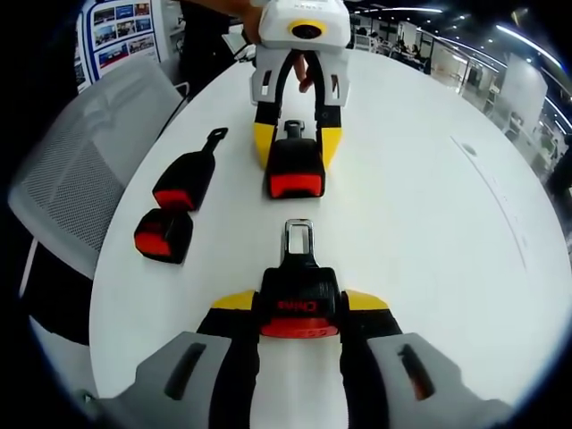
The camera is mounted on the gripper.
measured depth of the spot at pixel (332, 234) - 15.7 centimetres
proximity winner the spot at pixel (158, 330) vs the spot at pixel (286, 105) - the spot at pixel (158, 330)
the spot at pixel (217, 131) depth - 25.9 centimetres
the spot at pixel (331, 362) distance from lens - 9.7 centimetres
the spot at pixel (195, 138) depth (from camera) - 26.1 centimetres
